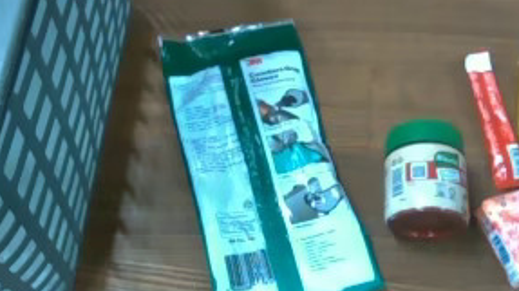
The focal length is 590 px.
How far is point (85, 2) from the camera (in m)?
0.375
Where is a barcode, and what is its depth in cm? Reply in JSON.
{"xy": [248, 266], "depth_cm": 47.4}
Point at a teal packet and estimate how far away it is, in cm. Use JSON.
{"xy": [292, 264], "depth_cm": 47.6}
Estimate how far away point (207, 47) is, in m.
0.574
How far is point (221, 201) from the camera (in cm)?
50.2
